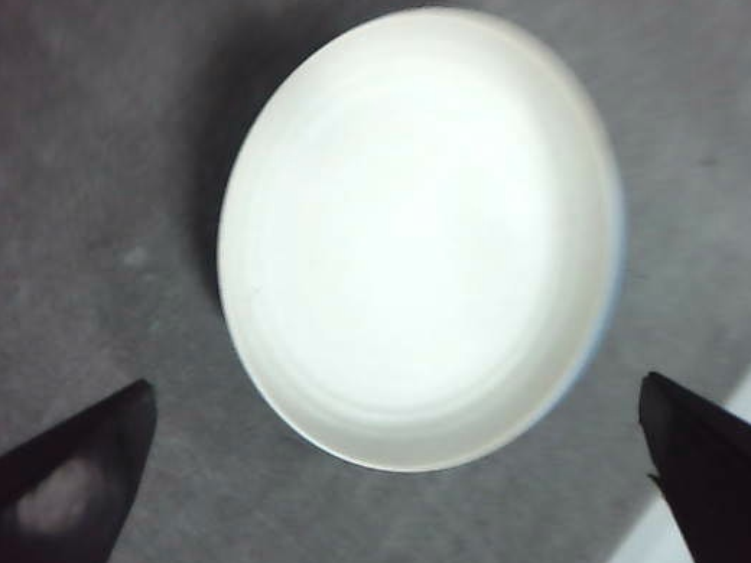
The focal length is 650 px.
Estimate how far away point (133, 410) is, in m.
0.113
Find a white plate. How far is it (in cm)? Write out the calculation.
Position in the image: (420, 254)
Edge pixels: (381, 468), (458, 10)
Apparent span = sqrt((458 - 381)^2 + (468 - 10)^2) = 464 px
Physical span: about 20.8 cm
Distance from the camera = focal length * physical span / apparent span = 650 * 20.8 / 464 = 29.1 cm
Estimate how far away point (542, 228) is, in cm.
34.5
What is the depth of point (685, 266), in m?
0.394
